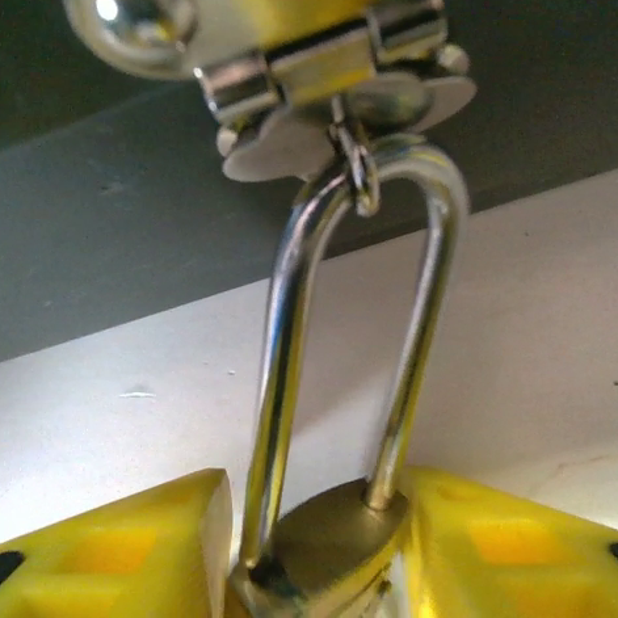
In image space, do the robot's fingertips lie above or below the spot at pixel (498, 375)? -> Below
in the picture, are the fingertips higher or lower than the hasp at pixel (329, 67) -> Lower
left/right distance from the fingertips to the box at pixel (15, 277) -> 4.5 cm to the left
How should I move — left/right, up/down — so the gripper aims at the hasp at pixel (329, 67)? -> 0.1 cm to the right, 7.1 cm up
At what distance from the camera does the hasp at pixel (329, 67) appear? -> Approximately 4.3 cm
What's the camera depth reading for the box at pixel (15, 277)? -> Approximately 7.8 cm
